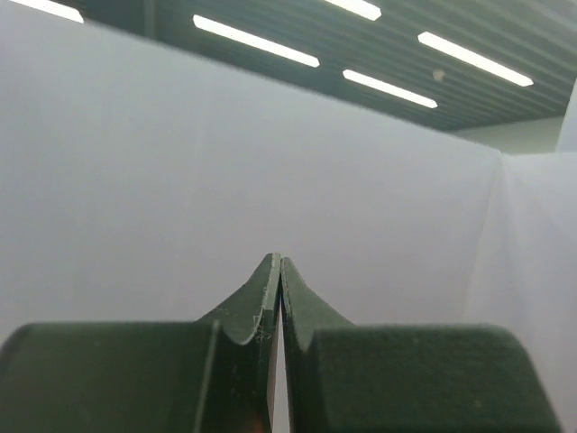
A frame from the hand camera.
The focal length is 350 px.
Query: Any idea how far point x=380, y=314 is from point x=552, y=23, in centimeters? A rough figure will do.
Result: That's roughly 258cm.
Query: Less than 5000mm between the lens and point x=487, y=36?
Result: yes
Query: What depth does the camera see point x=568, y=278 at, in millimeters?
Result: Estimated at 778mm.
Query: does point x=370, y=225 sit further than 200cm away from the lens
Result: no
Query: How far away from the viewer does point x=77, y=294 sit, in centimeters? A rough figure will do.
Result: It's about 68cm away.
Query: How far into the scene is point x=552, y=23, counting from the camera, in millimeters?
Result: Roughly 2316mm from the viewpoint.
